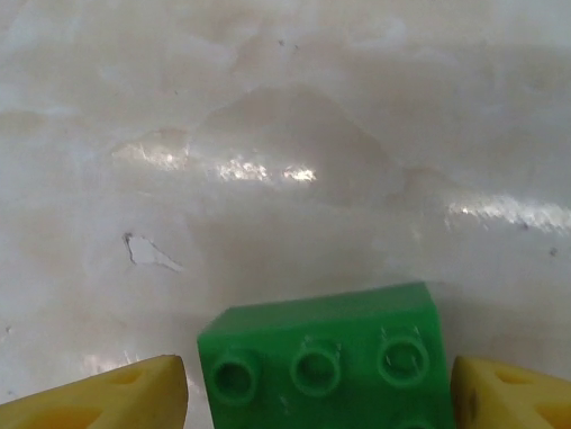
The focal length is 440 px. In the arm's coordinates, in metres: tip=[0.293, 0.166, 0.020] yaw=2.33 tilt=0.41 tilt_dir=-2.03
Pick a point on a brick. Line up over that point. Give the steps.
Brick: pixel (327, 398)
Going straight down, the gripper lands at: (319, 378)
Error right in the picture ≈ 0.003 m
Error up in the picture ≈ 0.000 m
Picture right, in the arm's axes = (cos(yaw), sin(yaw)) = (cos(2.33), sin(2.33)) = (-0.688, 0.725)
Picture up, in the arm's axes = (-sin(yaw), cos(yaw)) = (-0.725, -0.688)
Move = error right × picture right + error up × picture up = 0.003 × (-0.688, 0.725) + 0.000 × (-0.725, -0.688) = (-0.002, 0.002) m
Goal = tip + move = (0.293, 0.166) + (-0.002, 0.002) = (0.291, 0.168) m
Distance to move = √((-0.002)² + 0.002²) = 0.003 m
Lined up before the move (within 0.02 m)? 0.003 < 0.02, so yes
